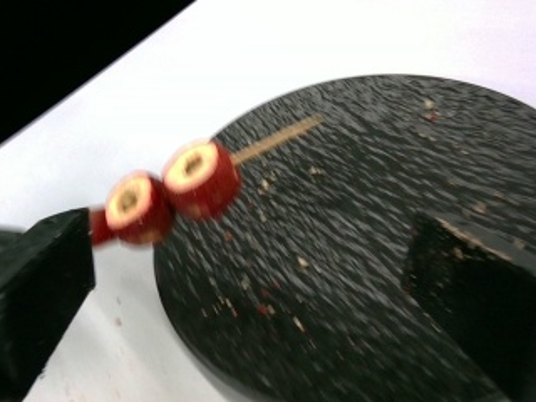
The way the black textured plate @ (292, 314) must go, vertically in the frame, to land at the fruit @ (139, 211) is up.
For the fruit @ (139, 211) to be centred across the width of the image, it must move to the right.
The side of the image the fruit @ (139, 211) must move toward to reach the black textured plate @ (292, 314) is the right.
